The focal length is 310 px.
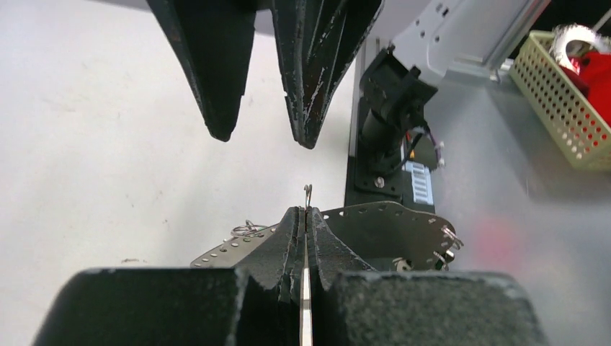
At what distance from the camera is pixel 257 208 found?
39.1 cm

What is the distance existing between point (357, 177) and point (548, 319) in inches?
11.15

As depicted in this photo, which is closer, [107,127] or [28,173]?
[28,173]

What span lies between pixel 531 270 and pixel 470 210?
10.3 centimetres

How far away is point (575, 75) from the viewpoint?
0.534 metres

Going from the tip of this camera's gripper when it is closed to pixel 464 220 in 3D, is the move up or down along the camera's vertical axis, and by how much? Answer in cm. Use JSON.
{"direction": "down", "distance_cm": 4.4}

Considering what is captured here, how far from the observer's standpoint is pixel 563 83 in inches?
21.06

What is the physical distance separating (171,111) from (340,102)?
267mm

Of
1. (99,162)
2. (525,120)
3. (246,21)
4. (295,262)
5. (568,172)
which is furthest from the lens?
(525,120)

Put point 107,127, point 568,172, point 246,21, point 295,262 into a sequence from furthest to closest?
point 568,172 → point 107,127 → point 246,21 → point 295,262

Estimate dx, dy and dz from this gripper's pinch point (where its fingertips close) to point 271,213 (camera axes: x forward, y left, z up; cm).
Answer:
(24.1, 4.5, -2.8)

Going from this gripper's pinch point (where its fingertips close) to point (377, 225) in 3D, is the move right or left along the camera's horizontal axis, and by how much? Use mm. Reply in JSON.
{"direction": "right", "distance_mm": 39}

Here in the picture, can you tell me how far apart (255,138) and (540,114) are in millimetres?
532

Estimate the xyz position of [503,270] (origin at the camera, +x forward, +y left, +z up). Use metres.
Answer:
(0.395, -0.247, -0.120)

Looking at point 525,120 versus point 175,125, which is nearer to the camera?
point 175,125

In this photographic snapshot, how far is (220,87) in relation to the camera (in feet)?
0.491

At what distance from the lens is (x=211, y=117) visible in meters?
0.148

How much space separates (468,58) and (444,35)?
0.379 metres

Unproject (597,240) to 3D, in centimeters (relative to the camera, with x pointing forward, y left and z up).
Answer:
(44.5, -41.5, -9.3)

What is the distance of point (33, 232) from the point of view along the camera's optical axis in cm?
33.3

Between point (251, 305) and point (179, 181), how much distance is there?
390mm

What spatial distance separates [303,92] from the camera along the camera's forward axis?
12.0cm

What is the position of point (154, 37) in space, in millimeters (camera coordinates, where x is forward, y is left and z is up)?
(557, 278, 249)

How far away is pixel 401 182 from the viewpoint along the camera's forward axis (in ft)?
1.469

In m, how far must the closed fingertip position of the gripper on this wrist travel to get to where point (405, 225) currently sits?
0.060

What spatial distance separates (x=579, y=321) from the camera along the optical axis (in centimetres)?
37.0

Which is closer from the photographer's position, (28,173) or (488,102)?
(28,173)
